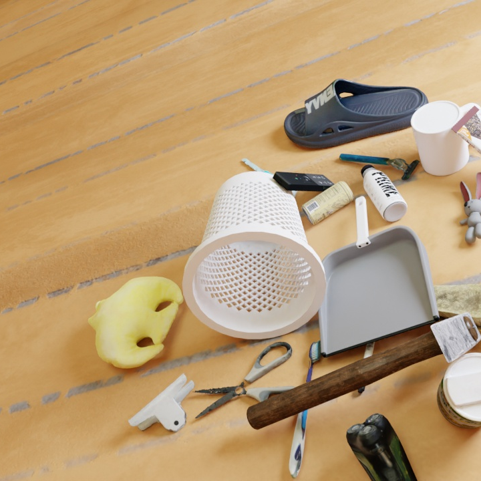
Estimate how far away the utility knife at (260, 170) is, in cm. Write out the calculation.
Edges: (242, 159), (296, 194)
Real span parallel to the image plane ≈ 11.9 cm
Span in the image = √((296 - 242)² + (194 - 159)²) = 64 px
Focal length ≈ 610 px
Depth = focal length × real span / span in the image = 610 × 11.9 / 64 = 113.4 cm
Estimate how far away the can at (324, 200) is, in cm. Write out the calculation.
Edges: (306, 216), (350, 188)
Real span parallel to the image plane ≈ 8.5 cm
Span in the image = √((350 - 306)² + (216 - 188)²) = 52 px
Depth = focal length × real span / span in the image = 610 × 8.5 / 52 = 99.7 cm
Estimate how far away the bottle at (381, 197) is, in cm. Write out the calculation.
Edges: (363, 166), (400, 218)
Real span parallel to the image plane ≈ 10.2 cm
Span in the image = √((400 - 363)² + (218 - 166)²) = 64 px
Depth = focal length × real span / span in the image = 610 × 10.2 / 64 = 97.2 cm
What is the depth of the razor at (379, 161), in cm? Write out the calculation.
Edges: (339, 158), (417, 165)
Real span parallel to the image plane ≈ 13.2 cm
Span in the image = √((417 - 339)² + (165 - 158)²) = 78 px
Depth = focal length × real span / span in the image = 610 × 13.2 / 78 = 103.2 cm
